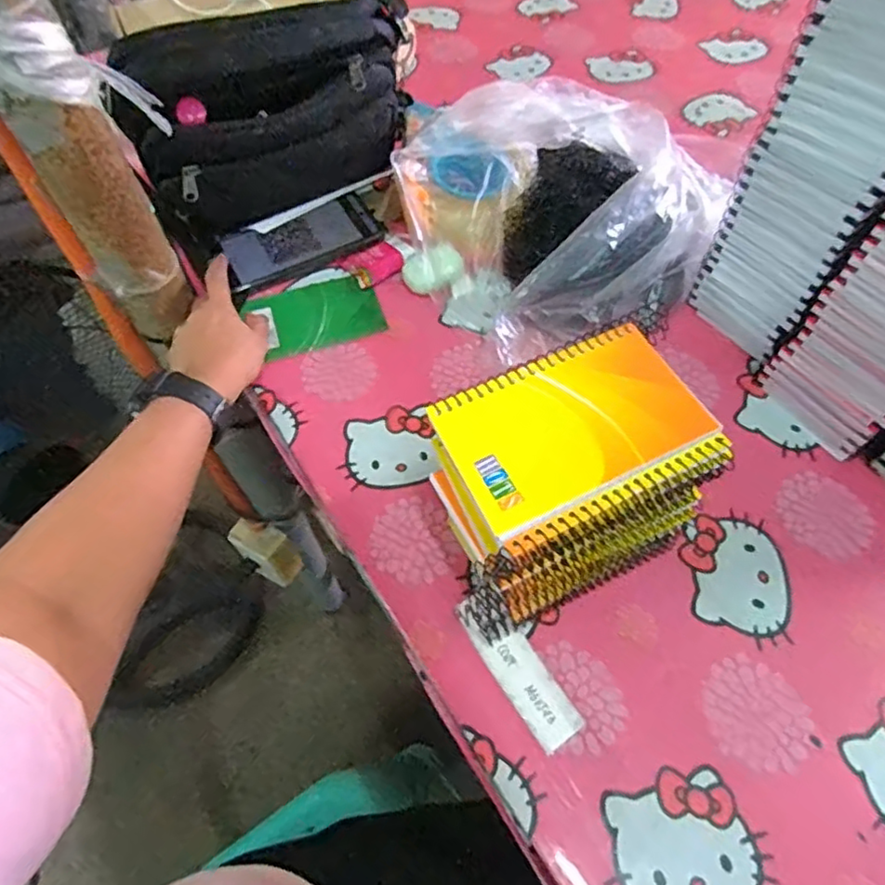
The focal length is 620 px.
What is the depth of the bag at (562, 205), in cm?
56.3
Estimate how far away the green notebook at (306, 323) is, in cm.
57.5
